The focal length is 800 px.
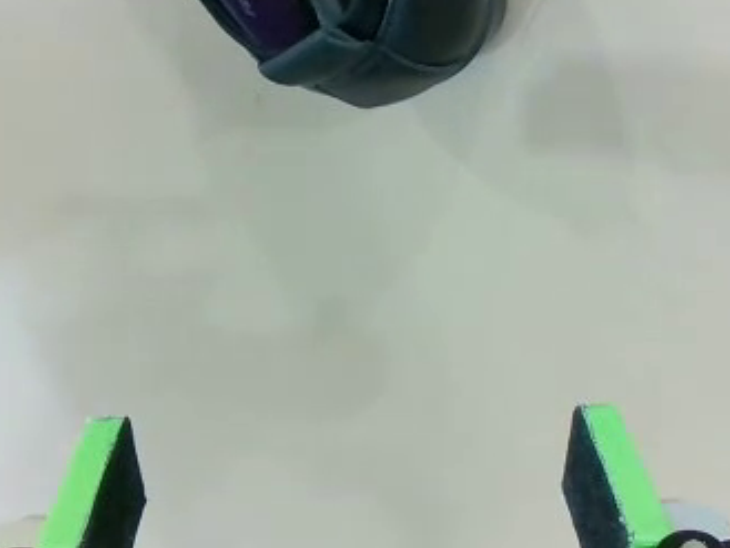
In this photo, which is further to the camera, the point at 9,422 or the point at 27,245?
the point at 9,422

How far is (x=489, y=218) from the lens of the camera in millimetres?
300

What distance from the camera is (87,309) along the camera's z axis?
42.4 cm

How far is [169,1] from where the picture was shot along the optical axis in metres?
0.33

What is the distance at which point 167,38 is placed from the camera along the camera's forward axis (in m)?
0.33

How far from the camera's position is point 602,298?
0.959 ft

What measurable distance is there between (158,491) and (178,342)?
114 mm

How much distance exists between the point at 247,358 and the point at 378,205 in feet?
0.36

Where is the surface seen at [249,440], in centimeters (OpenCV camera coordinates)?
(-5.8, 8.5, 40.3)

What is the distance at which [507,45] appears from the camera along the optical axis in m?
0.27

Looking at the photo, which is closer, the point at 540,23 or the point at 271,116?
the point at 540,23

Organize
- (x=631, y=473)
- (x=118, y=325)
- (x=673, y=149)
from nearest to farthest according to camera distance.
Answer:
(x=631, y=473) < (x=673, y=149) < (x=118, y=325)

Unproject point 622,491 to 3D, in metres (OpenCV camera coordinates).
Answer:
(0.036, 0.031, 0.106)

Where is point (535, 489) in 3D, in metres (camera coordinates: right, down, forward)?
(0.074, 0.094, 0.338)

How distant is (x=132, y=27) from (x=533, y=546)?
29.8 centimetres

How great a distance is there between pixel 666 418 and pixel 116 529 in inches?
9.46

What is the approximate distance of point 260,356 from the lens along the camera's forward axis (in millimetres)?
378

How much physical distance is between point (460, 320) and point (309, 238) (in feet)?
0.24

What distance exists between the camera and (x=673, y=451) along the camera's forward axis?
0.30 m

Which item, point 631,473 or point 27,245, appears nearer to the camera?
point 631,473

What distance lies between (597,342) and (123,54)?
0.24 metres

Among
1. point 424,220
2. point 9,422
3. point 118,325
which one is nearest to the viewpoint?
point 424,220

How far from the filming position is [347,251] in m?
0.33
